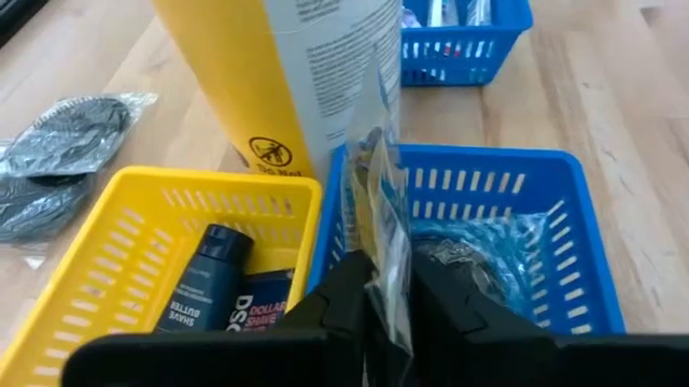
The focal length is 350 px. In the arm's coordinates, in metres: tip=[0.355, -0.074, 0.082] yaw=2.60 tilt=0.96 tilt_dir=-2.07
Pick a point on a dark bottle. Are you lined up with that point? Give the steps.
Dark bottle: at (197, 311)
Going straight down, the gripper lands at: (379, 258)
Gap right in the image: about -0.089 m
Gap up in the image: about 0.004 m
Image right, in the arm's axes = (cos(yaw), sin(yaw)) = (cos(2.60), sin(2.60)) = (-0.857, 0.516)
Image up, in the arm's axes = (-sin(yaw), cos(yaw)) = (-0.516, -0.857)
Move = gap right * image right + gap up * image up = -0.089 * (-0.857, 0.516) + 0.004 * (-0.516, -0.857) = (0.074, -0.049) m
Goal = tip + move = (0.355, -0.074) + (0.074, -0.049) = (0.429, -0.123) m
Length of the move = sqrt(0.074^2 + (-0.049)^2) = 0.089 m
Lined up (within 0.02 m)? 0.089 >= 0.02, so no
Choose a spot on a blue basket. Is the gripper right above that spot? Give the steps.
Blue basket: at (460, 176)
Going straight down, the gripper lands at: (379, 258)
Gap right in the image: about 0.045 m
Gap up in the image: about 0.063 m
Image right, in the arm's axes = (cos(yaw), sin(yaw)) = (cos(2.60), sin(2.60)) = (-0.857, 0.516)
Image up, in the arm's axes = (-sin(yaw), cos(yaw)) = (-0.516, -0.857)
Move = gap right * image right + gap up * image up = 0.045 * (-0.857, 0.516) + 0.063 * (-0.516, -0.857) = (-0.071, -0.031) m
Goal = tip + move = (0.355, -0.074) + (-0.071, -0.031) = (0.284, -0.105) m
Length of the move = sqrt((-0.071)^2 + (-0.031)^2) = 0.077 m
Lined up (within 0.02 m)? 0.077 >= 0.02, so no
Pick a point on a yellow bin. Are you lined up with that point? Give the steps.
Yellow bin: at (109, 290)
Going straight down, the gripper lands at: (379, 258)
Gap right in the image: about -0.134 m
Gap up in the image: about 0.013 m, after correcting for the viewing angle (in raw pixels, the point is below the landing spot)
Image right, in the arm's axes = (cos(yaw), sin(yaw)) = (cos(2.60), sin(2.60)) = (-0.857, 0.516)
Image up, in the arm's axes = (-sin(yaw), cos(yaw)) = (-0.516, -0.857)
Move = gap right * image right + gap up * image up = -0.134 * (-0.857, 0.516) + 0.013 * (-0.516, -0.857) = (0.108, -0.080) m
Goal = tip + move = (0.355, -0.074) + (0.108, -0.080) = (0.463, -0.154) m
Length of the move = sqrt(0.108^2 + (-0.080)^2) = 0.134 m
Lined up (within 0.02 m)? 0.134 >= 0.02, so no
